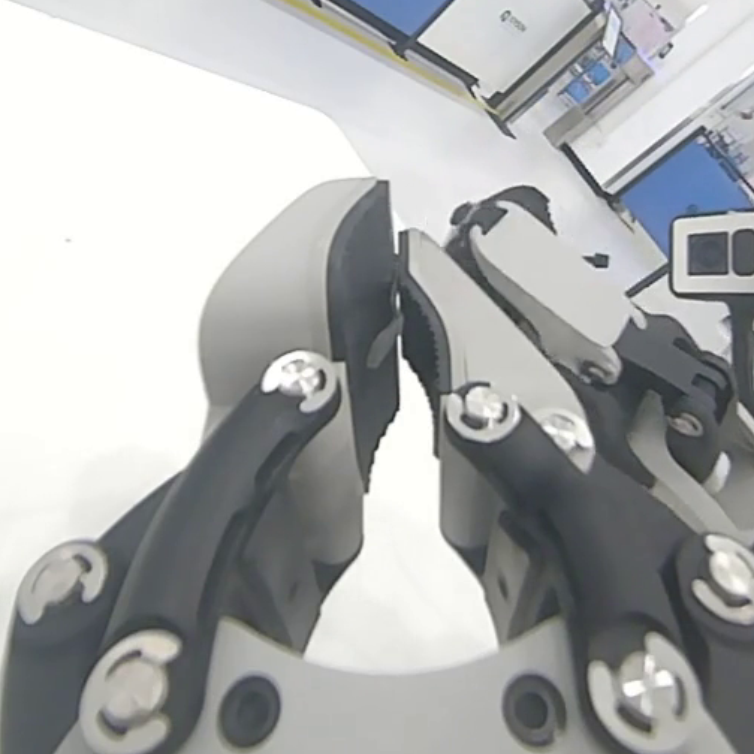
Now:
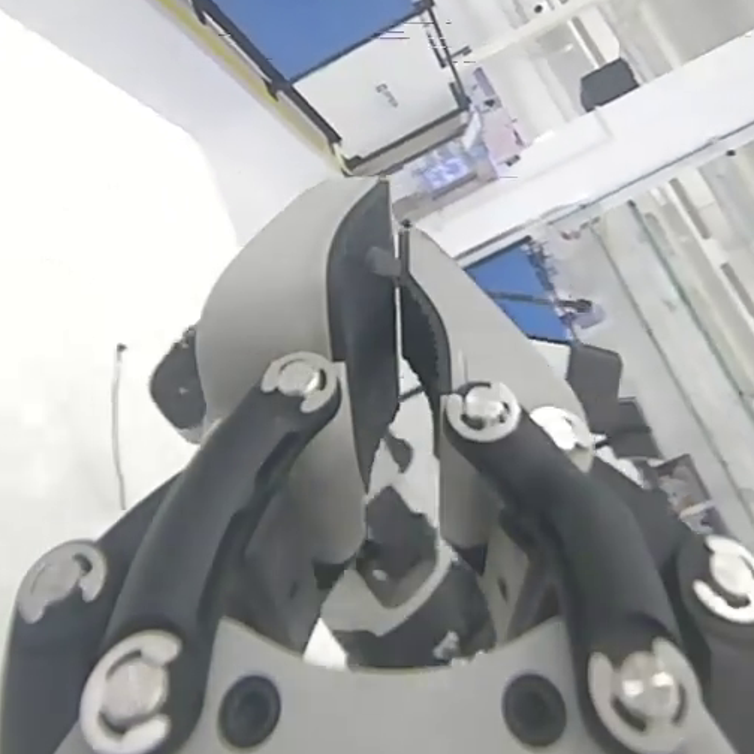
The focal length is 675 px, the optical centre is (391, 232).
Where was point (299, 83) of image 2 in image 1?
[424, 35]
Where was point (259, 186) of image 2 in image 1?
[405, 150]
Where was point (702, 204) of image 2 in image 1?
out of view
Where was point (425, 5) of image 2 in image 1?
out of view
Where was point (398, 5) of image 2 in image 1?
out of view
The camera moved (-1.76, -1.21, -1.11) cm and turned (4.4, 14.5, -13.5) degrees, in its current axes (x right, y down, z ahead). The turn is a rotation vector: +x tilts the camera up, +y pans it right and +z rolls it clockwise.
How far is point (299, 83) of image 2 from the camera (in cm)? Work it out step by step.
In image 1: (424, 35)
Lens distortion: small
With the camera's turn undone = (424, 35) rotated by (-4.4, -14.5, 13.5) degrees = (293, 81)
Shift in x = 293 − 299 = -6 px, too small to triangulate
Estimated depth ≈ 343.5 cm
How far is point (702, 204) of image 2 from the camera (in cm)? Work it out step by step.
In image 1: out of view, so can't triangulate
Estimated depth ≈ 541.9 cm
